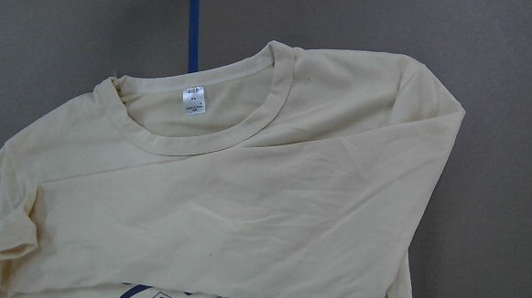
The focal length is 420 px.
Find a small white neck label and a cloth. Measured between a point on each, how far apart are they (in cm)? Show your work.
Small white neck label: at (194, 99), depth ~ 40.0 cm
Cloth: at (276, 202), depth ~ 36.5 cm
Offset across the image ~ 12.4 cm
Depth offset = 40.0 - 36.5 = 3.5 cm
Straight-line distance = sqrt(offset across the image**2 + depth offset**2) = sqrt(12.4**2 + 3.5**2) = 12.9 cm
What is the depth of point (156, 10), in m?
0.43
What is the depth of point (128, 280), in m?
0.38
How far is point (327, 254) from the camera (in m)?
0.34
